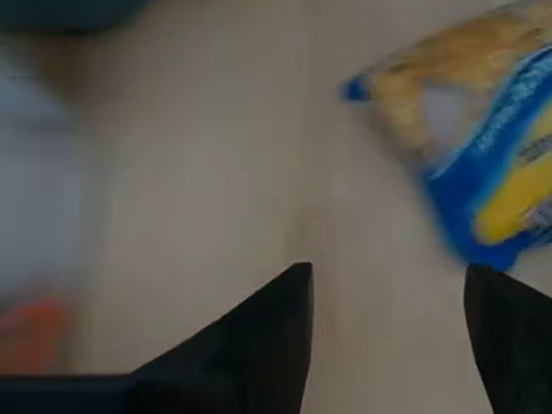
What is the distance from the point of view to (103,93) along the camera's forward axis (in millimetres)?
254

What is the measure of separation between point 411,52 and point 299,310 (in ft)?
0.495

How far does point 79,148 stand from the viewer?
250mm

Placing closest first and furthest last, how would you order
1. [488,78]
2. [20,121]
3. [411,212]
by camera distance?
[488,78]
[411,212]
[20,121]

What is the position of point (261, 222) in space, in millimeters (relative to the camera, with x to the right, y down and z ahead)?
(-6, 7, 225)

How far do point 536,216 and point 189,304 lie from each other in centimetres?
15.2

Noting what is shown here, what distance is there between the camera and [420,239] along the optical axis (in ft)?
0.689

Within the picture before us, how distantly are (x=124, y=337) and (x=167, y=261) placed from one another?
3.8cm

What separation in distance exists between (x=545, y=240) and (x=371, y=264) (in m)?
0.074

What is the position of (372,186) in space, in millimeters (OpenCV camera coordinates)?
(45, -9, 219)

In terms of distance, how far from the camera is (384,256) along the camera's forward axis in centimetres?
21.2

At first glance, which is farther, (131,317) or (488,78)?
(131,317)

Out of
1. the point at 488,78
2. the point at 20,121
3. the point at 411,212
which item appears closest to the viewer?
the point at 488,78

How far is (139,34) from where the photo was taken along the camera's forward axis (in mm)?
257

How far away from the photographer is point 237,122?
23.8 cm

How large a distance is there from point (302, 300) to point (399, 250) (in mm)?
133

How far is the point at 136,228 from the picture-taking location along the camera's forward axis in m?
0.236

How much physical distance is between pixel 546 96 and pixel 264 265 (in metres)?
0.138

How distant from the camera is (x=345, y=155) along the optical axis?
0.224 m

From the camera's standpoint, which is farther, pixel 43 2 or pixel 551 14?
pixel 43 2

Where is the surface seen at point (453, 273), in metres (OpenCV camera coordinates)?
(0.078, 0.029, 0.204)

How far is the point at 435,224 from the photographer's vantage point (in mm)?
210

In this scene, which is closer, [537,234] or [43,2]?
[537,234]
